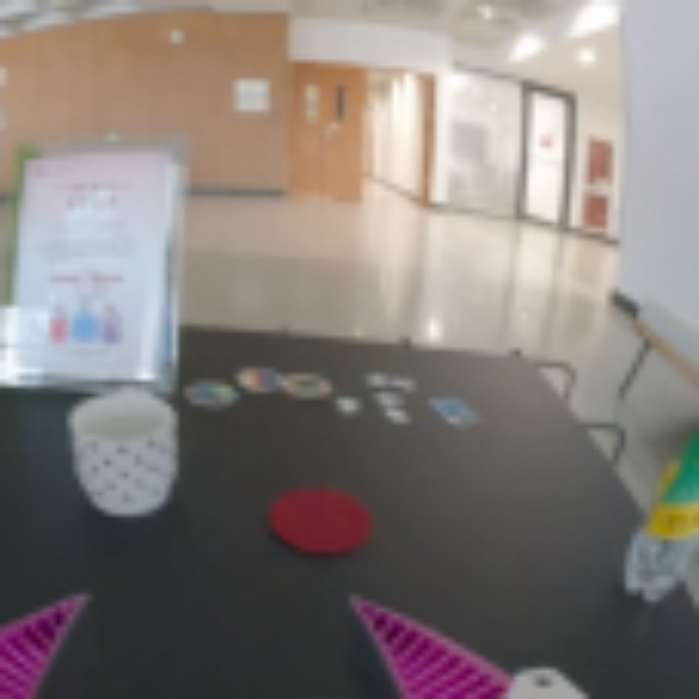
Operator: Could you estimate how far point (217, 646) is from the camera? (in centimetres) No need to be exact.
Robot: 30 centimetres
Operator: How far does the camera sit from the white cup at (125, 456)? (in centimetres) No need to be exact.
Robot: 38 centimetres
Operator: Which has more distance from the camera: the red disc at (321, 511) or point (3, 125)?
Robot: Point (3, 125)
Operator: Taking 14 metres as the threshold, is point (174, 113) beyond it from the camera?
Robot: Nope
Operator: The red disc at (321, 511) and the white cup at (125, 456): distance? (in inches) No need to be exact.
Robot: 7 inches
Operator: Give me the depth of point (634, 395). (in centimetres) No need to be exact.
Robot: 202 centimetres
